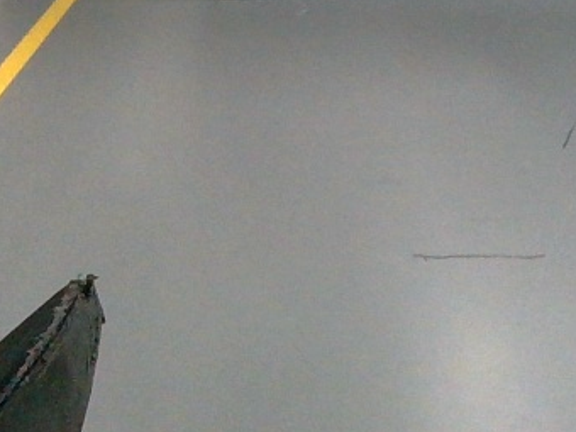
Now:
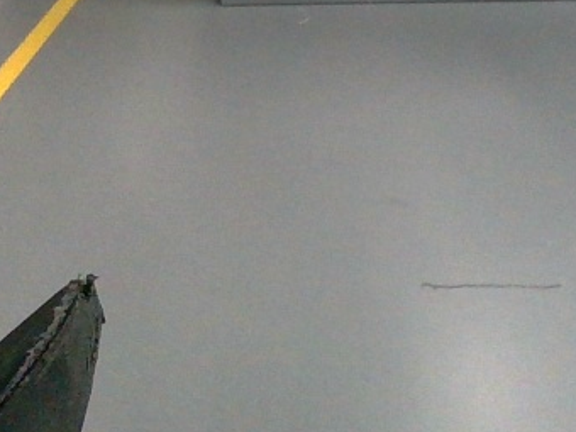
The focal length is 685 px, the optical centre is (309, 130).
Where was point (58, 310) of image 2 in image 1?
on the gripper
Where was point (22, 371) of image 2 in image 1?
on the gripper
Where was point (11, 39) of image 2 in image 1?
[15, 32]
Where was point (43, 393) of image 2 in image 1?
on the gripper
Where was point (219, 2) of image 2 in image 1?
out of view
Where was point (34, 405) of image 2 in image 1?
on the gripper
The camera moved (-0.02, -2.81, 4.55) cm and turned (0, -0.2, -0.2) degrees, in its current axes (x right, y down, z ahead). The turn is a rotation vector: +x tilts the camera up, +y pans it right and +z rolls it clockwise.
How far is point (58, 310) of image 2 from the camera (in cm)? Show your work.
In image 1: it moves with the camera, so can't triangulate
Depth by eye ≈ 8.9 cm
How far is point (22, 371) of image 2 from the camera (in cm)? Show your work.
In image 1: it moves with the camera, so can't triangulate
Depth by eye ≈ 7.8 cm
